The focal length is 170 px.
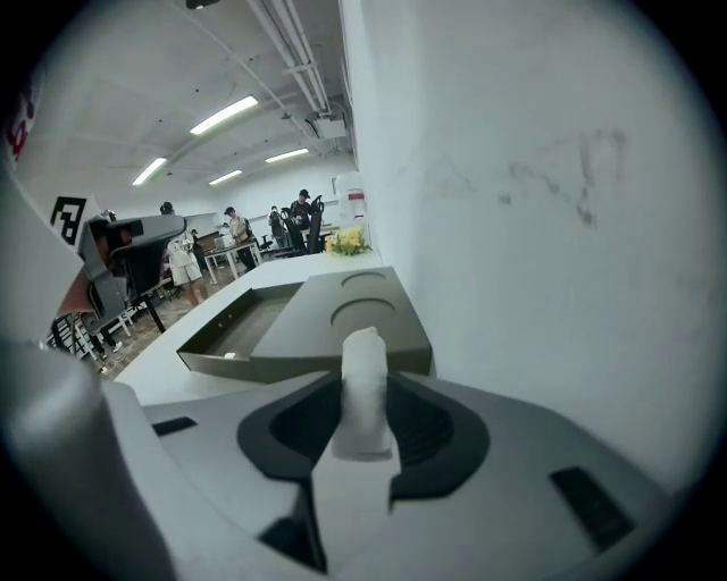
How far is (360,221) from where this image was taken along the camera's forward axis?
1.635 meters

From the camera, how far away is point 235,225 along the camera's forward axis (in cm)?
319.4

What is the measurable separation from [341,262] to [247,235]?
13.207ft

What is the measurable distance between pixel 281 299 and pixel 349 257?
0.354 m

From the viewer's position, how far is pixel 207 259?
3065 mm

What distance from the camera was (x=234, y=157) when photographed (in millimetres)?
3405

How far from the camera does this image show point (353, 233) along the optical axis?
2.240 feet

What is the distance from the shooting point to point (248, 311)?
348 mm

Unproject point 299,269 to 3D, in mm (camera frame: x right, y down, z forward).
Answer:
(-245, -61, 612)

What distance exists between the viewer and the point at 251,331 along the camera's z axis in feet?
0.933

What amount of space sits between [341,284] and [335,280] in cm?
2.3

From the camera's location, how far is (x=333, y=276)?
338 millimetres

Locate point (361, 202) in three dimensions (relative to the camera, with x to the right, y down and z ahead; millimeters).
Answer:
(-29, -822, 1574)

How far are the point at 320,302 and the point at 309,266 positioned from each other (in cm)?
42.6

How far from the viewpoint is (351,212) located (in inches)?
63.52

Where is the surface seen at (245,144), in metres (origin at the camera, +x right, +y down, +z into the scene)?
(-3.110, -3.704, 3.119)
